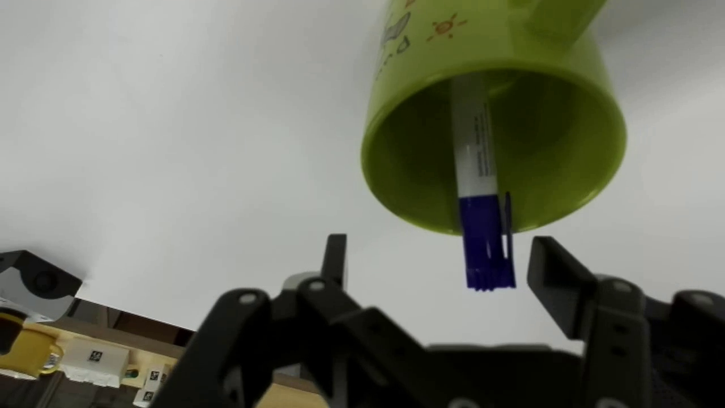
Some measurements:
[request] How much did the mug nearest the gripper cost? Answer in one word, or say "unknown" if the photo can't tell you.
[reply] Unknown
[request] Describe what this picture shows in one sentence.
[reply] A black gripper is reaching toward a marker with a blue cap that sticks out of a green mug on a white surface.
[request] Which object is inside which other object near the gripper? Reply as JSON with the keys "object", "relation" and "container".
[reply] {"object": "marker", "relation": "in", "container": "mug"}
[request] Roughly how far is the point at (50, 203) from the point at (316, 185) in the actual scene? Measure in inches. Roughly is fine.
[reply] 10in.
